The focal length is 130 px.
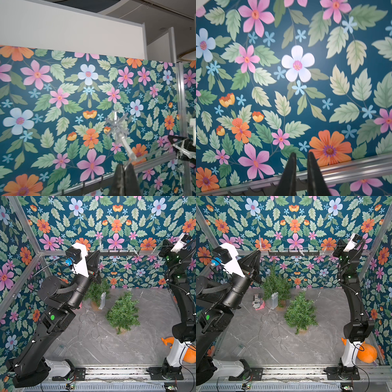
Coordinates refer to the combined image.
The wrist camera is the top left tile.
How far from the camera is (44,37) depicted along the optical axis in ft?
2.243

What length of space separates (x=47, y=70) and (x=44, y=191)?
444 mm

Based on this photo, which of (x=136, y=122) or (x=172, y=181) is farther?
(x=172, y=181)

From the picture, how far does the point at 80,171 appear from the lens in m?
0.608

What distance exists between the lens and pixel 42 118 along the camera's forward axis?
571mm

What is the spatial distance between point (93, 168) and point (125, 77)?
43.3 centimetres

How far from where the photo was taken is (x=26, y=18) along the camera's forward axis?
2.184 ft

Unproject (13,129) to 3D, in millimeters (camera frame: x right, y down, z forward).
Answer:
(-291, 103, 549)

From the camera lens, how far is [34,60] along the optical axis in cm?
56.3

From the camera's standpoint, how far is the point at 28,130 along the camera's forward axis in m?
0.560

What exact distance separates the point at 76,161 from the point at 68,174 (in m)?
0.054

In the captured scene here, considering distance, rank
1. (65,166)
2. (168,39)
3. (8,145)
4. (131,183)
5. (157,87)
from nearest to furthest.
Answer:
(131,183) < (8,145) < (65,166) < (157,87) < (168,39)

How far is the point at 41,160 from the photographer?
22.53 inches

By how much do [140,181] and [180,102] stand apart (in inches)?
19.85

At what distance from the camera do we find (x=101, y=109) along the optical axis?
2.071ft

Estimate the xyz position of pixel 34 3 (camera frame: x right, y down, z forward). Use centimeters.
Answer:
(-28.1, -40.7, 67.4)

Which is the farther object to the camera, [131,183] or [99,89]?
[99,89]
